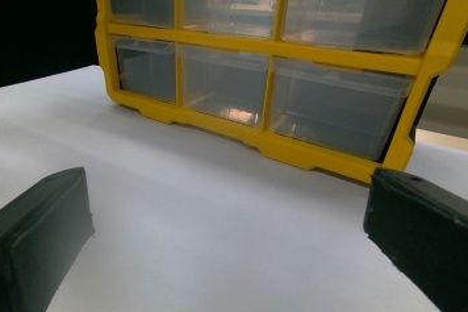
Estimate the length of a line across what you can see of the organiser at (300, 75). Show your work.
True size ≈ 38.5 cm
Edges: (108, 91), (429, 91)
Size in pixels = 429 − 108 = 321 px
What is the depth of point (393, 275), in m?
0.191
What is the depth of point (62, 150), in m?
0.328
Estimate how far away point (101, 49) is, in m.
0.413
